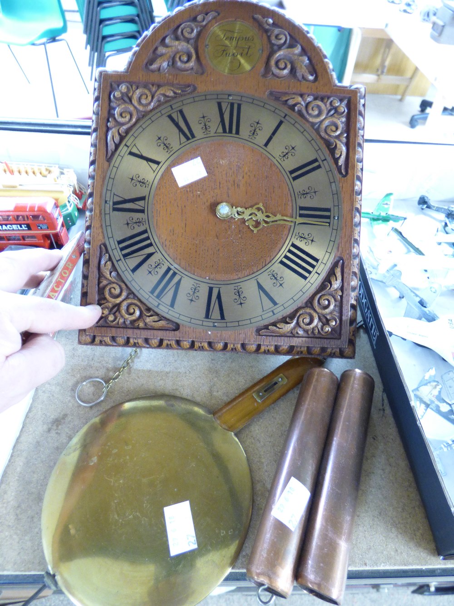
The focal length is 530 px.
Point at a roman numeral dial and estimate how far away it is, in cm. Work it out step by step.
Position in the image: (193, 203)
Edges: (126, 137), (318, 283)
Size in pixels = sqrt((318 - 126)^2 + (283 - 137)^2) = 241 px
Real size ≈ 18.5 cm
Depth = focal length * real size / size in pixels = 530 * 18.5 / 241 = 40.7 cm
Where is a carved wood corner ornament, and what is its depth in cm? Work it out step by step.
Position in the image: (124, 302)
Edges: (99, 259), (155, 329)
Size in pixels = sqrt((155 - 99)^2 + (329 - 259)^2) = 90 px
Real size ≈ 7.0 cm
Depth = focal length * real size / size in pixels = 530 * 7.0 / 90 = 41.2 cm
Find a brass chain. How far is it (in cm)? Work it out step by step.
Position in the image: (120, 370)
Edges: (103, 393), (137, 349)
Size in pixels = sqrt((137 - 103)^2 + (393 - 349)^2) = 56 px
Real size ≈ 4.8 cm
Depth = focal length * real size / size in pixels = 530 * 4.8 / 56 = 45.4 cm
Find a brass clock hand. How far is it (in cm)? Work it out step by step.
Position in the image: (259, 216)
Edges: (216, 210), (325, 225)
Size in pixels = sqrt((325 - 216)^2 + (225 - 210)^2) = 110 px
Real size ≈ 8.4 cm
Depth = focal length * real size / size in pixels = 530 * 8.4 / 110 = 40.5 cm
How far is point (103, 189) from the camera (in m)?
0.401
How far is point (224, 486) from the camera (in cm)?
39.0
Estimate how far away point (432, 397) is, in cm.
41.3
